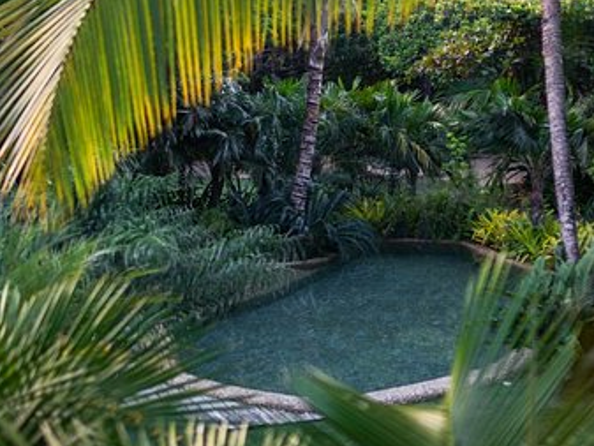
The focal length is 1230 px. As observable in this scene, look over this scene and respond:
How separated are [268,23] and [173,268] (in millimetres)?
7086

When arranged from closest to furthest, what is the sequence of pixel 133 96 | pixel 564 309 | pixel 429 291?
1. pixel 564 309
2. pixel 133 96
3. pixel 429 291

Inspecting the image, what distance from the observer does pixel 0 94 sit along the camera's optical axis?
2.62 m

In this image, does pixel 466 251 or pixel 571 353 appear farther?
pixel 466 251

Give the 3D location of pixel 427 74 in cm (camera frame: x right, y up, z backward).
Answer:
(161, 182, -1520)

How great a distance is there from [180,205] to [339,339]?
371 centimetres

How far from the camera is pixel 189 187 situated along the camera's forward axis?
12957 millimetres

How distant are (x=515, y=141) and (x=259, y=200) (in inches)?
106

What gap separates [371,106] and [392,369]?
5.79 metres

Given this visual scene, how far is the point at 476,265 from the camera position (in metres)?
12.2

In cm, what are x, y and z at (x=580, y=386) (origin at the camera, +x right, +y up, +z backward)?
(36, -21, -153)

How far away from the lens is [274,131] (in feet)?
42.1

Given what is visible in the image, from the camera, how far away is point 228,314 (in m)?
10.0

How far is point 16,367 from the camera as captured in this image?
219cm

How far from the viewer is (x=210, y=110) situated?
1242 cm

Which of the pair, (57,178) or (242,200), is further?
(242,200)

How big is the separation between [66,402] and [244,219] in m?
10.5

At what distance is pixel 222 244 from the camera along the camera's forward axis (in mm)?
10252

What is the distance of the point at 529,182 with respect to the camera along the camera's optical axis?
13.4 meters

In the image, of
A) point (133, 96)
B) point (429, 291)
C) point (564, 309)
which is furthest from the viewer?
point (429, 291)

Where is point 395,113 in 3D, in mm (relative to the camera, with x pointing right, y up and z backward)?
(1093, 1205, -13614)

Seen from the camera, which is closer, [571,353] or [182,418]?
[571,353]

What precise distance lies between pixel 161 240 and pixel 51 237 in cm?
129
